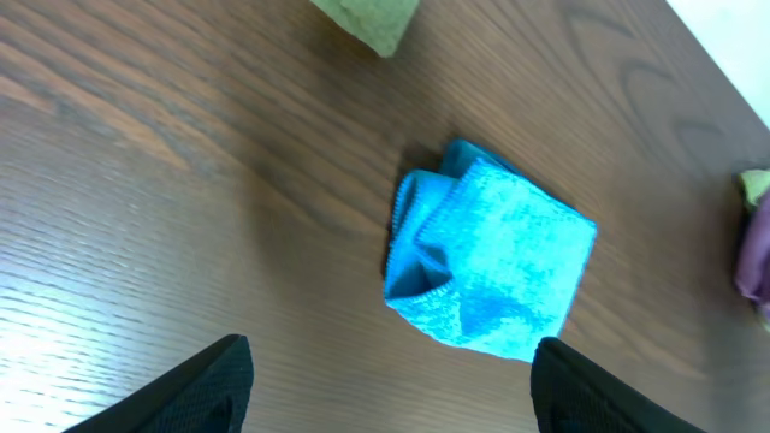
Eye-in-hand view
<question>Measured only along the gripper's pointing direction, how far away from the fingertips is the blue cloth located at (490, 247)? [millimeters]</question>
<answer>About 149 mm.</answer>
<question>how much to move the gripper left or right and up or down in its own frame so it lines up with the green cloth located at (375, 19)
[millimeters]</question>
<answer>7 mm to the left and 76 mm up.</answer>
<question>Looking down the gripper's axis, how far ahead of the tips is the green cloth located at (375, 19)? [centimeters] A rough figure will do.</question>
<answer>About 18 cm.</answer>
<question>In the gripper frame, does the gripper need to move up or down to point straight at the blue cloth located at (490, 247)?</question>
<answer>Down.</answer>
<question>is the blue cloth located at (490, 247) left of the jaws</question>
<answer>No.</answer>
